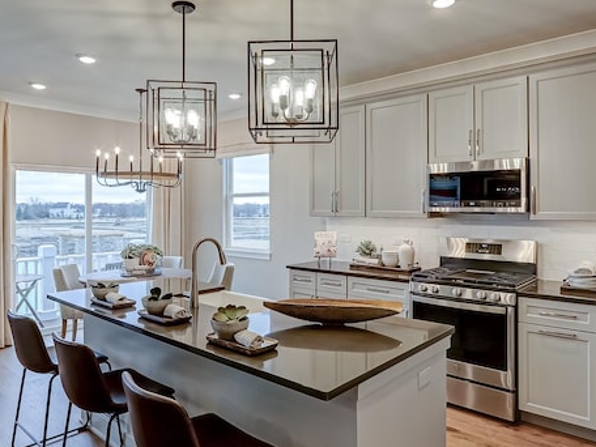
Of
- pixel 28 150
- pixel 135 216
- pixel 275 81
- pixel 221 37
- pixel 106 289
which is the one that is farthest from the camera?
pixel 135 216

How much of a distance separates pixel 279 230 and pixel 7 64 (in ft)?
10.5

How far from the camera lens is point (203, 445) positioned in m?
1.79

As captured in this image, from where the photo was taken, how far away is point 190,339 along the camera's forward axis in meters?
2.00

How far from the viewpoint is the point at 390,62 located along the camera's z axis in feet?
12.9

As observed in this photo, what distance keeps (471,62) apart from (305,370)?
3.18 metres

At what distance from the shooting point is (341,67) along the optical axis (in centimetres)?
405

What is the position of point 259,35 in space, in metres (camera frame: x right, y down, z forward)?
(-0.29, -1.39, 3.38)

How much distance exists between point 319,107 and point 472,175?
215 centimetres

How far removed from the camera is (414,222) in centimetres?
447

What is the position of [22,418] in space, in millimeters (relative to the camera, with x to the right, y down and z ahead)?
(-2039, 1446, 3355)

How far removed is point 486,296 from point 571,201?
0.92 meters

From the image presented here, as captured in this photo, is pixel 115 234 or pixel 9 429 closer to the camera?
pixel 9 429

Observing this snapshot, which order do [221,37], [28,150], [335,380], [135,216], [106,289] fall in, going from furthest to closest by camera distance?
[135,216], [28,150], [221,37], [106,289], [335,380]

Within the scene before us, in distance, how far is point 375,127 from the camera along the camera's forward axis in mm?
4396

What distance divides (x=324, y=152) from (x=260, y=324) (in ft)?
9.30

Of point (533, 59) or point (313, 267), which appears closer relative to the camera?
point (533, 59)

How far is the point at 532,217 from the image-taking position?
359cm

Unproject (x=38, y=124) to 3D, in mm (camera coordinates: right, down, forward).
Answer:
(-3104, -1181, 5386)

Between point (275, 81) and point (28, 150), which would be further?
point (28, 150)

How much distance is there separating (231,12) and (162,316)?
1985 millimetres

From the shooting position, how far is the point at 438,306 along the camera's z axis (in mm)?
3633

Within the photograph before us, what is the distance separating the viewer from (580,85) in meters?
3.31
